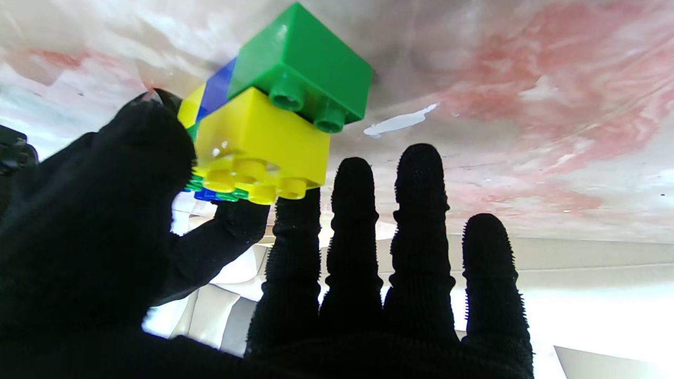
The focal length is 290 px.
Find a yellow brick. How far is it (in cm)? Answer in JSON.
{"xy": [263, 149], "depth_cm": 8.4}
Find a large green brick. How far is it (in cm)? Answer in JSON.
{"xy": [296, 62], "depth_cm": 7.8}
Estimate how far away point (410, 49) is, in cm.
9.0
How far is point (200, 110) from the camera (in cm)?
11.3
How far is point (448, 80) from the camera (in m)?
0.103
